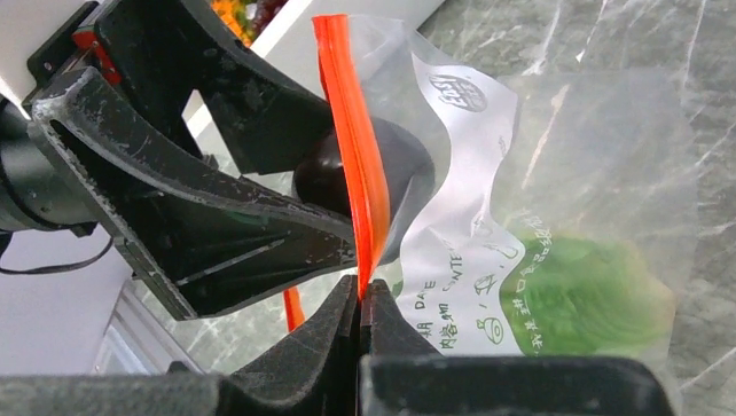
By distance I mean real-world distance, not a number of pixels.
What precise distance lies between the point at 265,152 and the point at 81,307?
0.639 meters

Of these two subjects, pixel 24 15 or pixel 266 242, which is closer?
pixel 24 15

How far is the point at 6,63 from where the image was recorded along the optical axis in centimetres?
14.8

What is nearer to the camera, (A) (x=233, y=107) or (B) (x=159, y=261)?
(B) (x=159, y=261)

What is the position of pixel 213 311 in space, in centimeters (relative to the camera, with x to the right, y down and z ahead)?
(-6.1, 4.1, 19.8)

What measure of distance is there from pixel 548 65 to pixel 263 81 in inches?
11.07

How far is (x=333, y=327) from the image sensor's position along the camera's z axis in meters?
0.102

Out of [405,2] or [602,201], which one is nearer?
[602,201]

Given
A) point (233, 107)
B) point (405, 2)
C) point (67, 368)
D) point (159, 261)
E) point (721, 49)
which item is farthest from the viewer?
point (67, 368)

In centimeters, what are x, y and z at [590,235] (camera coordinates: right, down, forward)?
(15.9, 2.0, 34.8)

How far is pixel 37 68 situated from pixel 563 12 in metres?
0.392

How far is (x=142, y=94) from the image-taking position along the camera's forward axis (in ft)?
0.608

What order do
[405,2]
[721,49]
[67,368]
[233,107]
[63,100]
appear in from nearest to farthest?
[63,100]
[233,107]
[721,49]
[405,2]
[67,368]

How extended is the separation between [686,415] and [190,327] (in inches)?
21.65

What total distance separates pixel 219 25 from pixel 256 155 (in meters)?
0.061

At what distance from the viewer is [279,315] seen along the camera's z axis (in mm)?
548

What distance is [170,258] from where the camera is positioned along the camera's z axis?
0.590ft

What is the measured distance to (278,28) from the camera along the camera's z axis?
409 mm

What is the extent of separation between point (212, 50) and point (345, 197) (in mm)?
85

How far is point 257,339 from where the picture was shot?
0.560m

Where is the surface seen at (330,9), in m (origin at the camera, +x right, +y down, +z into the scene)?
(-0.030, -0.162, 0.413)

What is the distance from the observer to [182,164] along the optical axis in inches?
6.33

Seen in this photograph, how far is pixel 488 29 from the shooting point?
0.459 m
